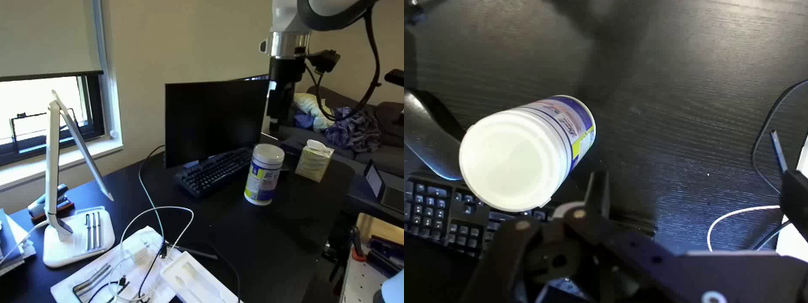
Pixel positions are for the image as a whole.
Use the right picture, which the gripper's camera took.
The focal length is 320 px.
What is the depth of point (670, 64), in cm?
50.0
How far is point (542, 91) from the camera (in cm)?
52.0
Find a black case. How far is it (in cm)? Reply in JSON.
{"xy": [424, 134], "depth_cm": 50.2}
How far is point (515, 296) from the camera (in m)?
0.079
